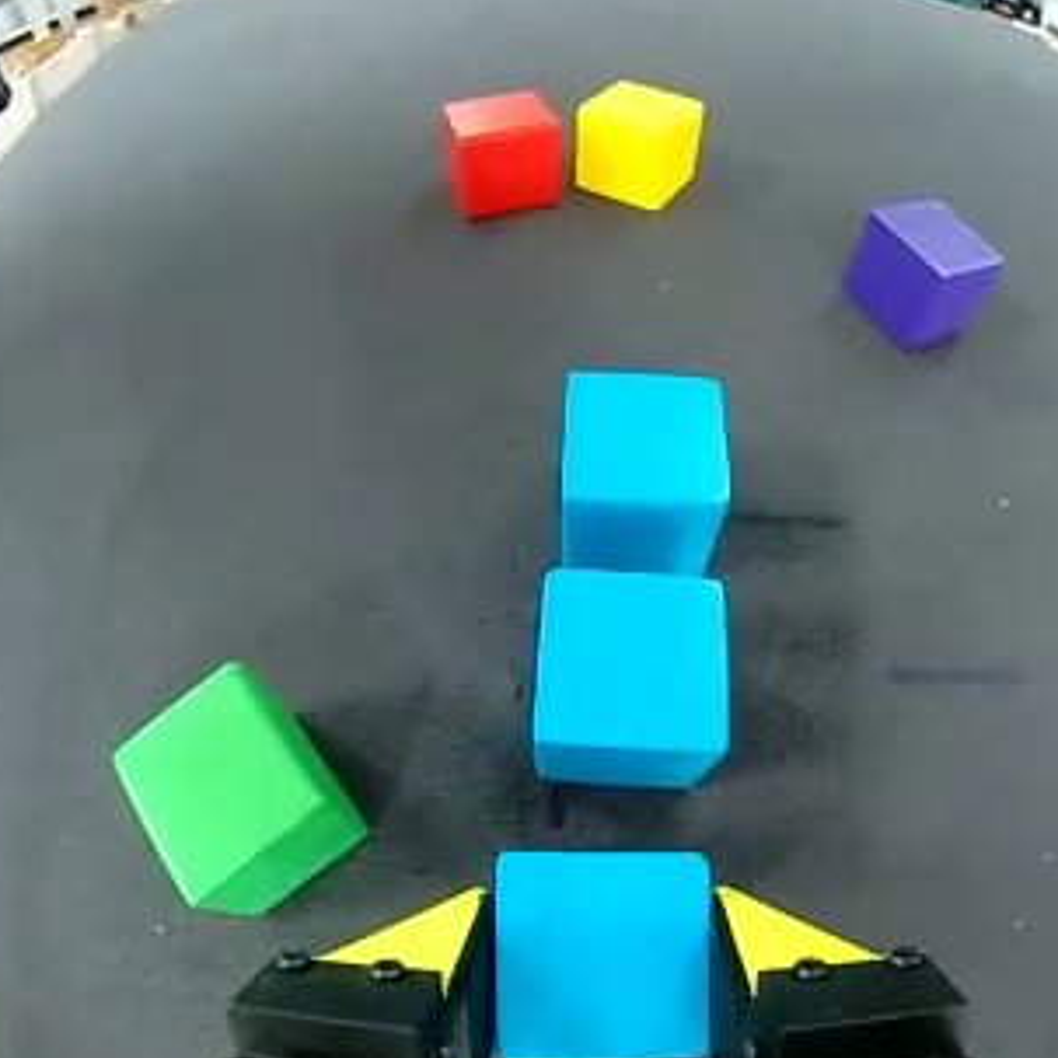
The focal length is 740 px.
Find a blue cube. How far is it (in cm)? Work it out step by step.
Location: (647, 431)
Edge pixels: (563, 473), (728, 473)
Apparent size = 728 - 563 = 165 px
True size ≈ 2.9 cm
Depth = focal length × true size / apparent size = 740 × 2.9 / 165 = 13.0 cm
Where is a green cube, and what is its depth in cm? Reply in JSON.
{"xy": [242, 811], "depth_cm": 10.0}
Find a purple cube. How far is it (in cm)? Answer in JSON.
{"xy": [920, 274], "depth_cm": 16.8}
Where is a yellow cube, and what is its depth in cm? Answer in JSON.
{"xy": [640, 130], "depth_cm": 18.0}
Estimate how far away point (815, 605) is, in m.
0.154
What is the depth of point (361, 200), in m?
0.201
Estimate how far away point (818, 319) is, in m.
0.190
